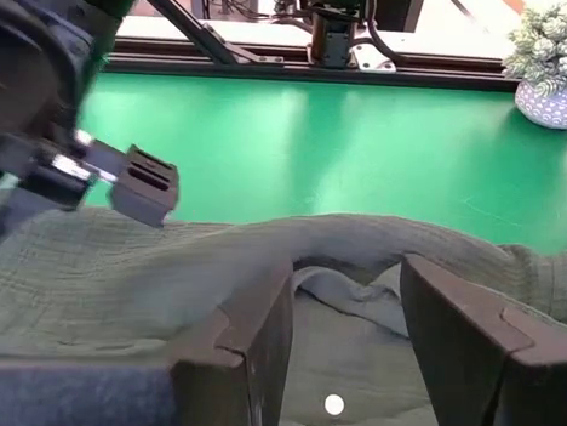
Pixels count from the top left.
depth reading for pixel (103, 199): 35.6 cm
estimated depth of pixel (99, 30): 17.2 cm
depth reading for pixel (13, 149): 13.8 cm
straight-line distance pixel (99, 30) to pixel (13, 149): 6.7 cm
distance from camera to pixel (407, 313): 9.8 cm
